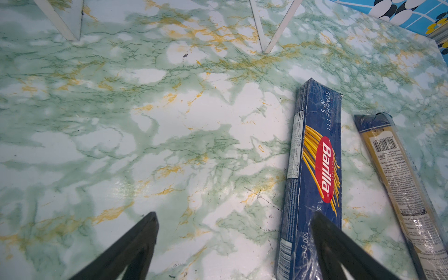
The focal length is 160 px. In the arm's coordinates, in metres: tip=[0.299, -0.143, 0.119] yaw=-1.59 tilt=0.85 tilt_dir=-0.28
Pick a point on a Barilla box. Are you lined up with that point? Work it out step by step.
Barilla box: at (313, 190)
Going straight down, the gripper lands at: (206, 205)
Gap right in the picture ≈ 0.124 m
Gap up in the picture ≈ 0.015 m
Picture right, in the arm's axes = (cos(yaw), sin(yaw)) = (cos(-1.59), sin(-1.59)) = (-0.019, -1.000)
Picture up, in the arm's axes = (-sin(yaw), cos(yaw)) = (1.000, -0.019)
Move = gap right * picture right + gap up * picture up = 0.124 * (-0.019, -1.000) + 0.015 * (1.000, -0.019) = (0.013, -0.124) m
Target = tip + move = (0.299, -0.143) + (0.013, -0.124) = (0.312, -0.267) m
Length of the move = sqrt(0.013^2 + (-0.124)^2) = 0.125 m
Lined up (within 0.02 m)? 0.125 >= 0.02, so no
